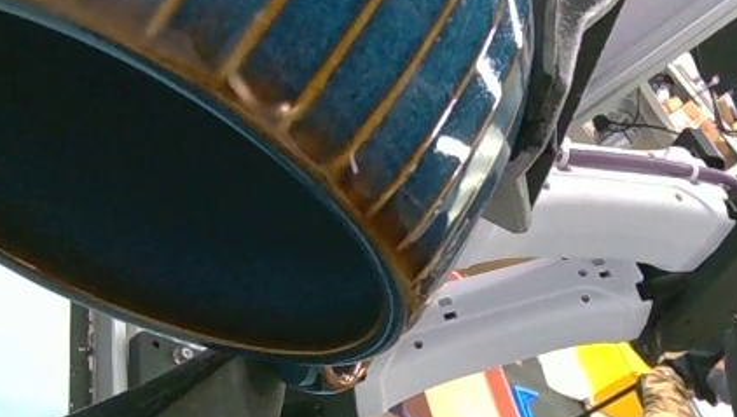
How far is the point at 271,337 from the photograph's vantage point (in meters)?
0.116

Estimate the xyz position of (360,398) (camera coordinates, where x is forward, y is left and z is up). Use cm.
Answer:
(43.5, 0.3, -10.9)

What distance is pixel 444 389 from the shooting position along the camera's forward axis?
2.832ft

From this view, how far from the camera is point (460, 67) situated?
8.2cm

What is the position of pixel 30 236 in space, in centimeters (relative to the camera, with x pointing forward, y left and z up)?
(11.7, 4.7, -0.4)

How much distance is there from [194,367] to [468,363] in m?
0.344

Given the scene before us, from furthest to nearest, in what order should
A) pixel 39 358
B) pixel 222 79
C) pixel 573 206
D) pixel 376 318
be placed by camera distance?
pixel 39 358, pixel 573 206, pixel 376 318, pixel 222 79

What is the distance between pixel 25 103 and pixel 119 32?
2.32 inches

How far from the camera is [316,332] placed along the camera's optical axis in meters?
0.114

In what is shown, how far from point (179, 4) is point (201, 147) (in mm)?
61

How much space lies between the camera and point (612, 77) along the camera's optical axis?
0.787m

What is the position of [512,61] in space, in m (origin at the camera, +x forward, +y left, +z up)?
(0.091, -0.018, 0.018)

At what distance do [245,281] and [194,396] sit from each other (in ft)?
0.063

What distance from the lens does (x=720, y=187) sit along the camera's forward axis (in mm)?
414

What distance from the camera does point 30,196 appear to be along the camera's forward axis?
119 millimetres

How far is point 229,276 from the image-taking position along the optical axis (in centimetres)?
12.2

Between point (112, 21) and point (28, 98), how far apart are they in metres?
0.058

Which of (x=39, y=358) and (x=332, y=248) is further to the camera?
(x=39, y=358)

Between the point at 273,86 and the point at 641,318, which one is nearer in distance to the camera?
the point at 273,86

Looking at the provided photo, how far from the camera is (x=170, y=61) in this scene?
0.069m

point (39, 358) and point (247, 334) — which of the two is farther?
point (39, 358)

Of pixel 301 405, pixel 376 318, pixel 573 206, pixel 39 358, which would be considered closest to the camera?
pixel 376 318

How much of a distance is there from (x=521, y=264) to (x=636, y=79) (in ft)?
1.360
